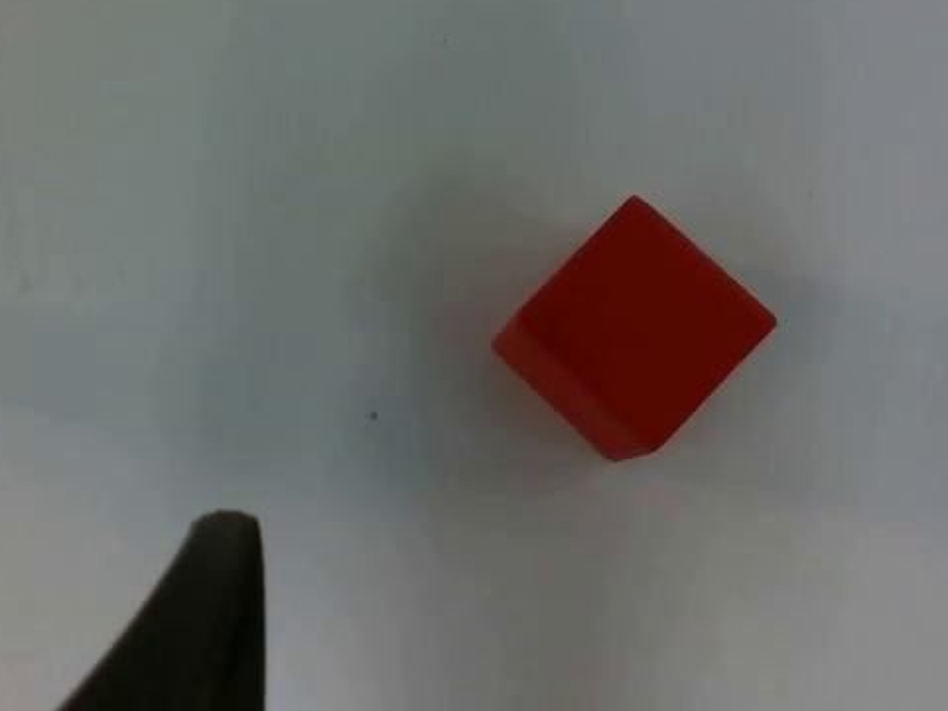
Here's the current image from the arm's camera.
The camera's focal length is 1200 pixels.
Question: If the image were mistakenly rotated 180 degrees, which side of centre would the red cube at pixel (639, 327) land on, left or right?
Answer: left

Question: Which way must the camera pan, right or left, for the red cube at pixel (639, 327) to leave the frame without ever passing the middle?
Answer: left

